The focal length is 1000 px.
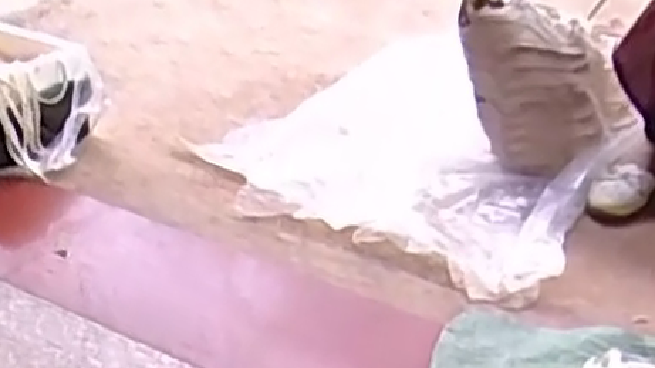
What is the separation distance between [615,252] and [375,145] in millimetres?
484

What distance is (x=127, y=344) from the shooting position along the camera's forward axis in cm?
130.6

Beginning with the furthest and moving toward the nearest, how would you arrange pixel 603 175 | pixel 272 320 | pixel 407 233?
pixel 603 175
pixel 407 233
pixel 272 320

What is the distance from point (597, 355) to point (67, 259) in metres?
0.755

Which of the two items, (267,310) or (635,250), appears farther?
(635,250)

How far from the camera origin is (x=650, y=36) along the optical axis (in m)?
1.528

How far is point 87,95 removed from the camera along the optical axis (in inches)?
71.41

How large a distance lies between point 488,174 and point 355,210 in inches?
11.19

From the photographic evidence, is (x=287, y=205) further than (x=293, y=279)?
Yes

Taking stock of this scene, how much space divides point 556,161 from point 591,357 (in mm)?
580

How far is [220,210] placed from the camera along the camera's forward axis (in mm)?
1603

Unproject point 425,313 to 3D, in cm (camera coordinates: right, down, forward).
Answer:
(13.4, 17.8, 137.8)

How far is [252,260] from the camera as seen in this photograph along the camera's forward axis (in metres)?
1.467

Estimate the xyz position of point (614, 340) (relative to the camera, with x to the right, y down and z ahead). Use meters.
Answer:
(0.365, 0.199, 1.290)

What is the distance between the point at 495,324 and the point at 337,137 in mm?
619

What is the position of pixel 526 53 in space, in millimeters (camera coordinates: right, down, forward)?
(335, -221, 1699)

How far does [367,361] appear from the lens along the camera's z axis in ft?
4.171

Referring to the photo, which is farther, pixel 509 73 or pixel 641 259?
pixel 509 73

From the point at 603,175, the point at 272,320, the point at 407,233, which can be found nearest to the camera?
the point at 272,320

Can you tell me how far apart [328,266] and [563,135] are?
53.8 cm

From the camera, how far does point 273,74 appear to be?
2.219 meters

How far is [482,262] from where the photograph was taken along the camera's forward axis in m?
1.469

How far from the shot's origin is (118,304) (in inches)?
53.95
